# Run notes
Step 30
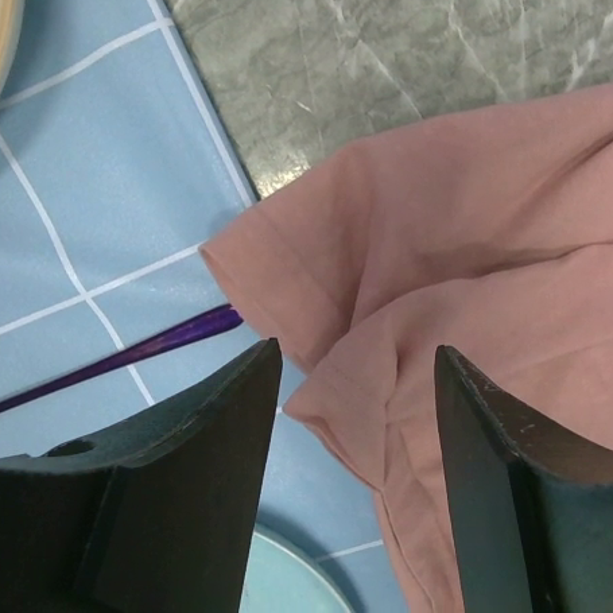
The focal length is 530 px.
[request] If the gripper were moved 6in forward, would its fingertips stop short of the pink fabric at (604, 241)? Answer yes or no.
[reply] no
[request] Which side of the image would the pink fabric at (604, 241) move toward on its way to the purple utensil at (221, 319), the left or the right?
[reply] left
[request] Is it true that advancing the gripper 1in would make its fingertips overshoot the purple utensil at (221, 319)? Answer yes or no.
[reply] no
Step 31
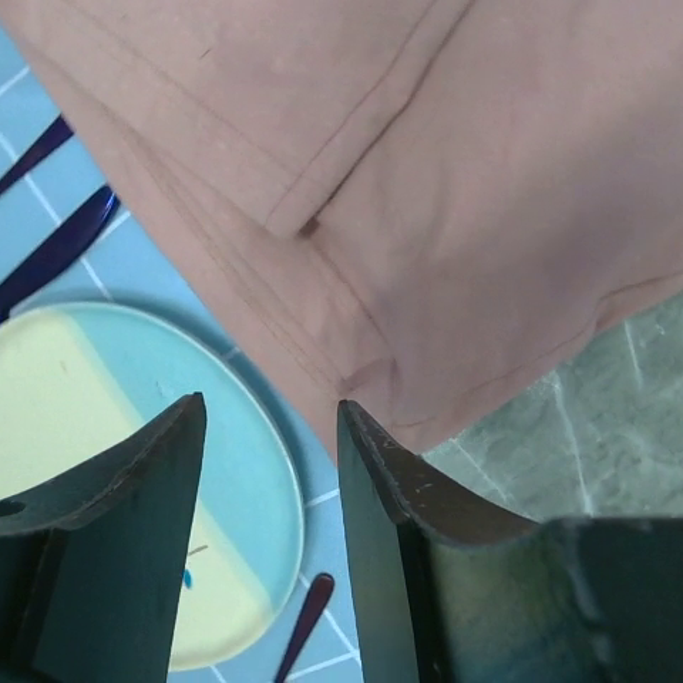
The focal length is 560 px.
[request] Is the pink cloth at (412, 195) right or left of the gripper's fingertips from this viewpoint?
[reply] right
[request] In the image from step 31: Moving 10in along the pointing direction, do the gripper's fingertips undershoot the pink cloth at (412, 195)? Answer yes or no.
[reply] no
